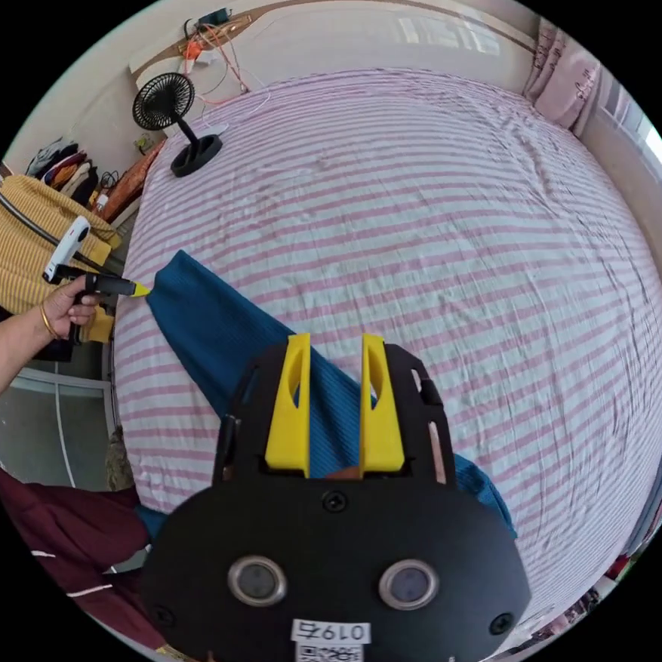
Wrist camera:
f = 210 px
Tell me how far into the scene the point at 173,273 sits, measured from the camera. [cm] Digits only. 29.9
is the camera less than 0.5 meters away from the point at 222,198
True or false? true
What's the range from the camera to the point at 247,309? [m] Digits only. 0.255
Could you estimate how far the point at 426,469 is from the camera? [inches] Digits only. 2.1
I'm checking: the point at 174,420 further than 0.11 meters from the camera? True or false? true
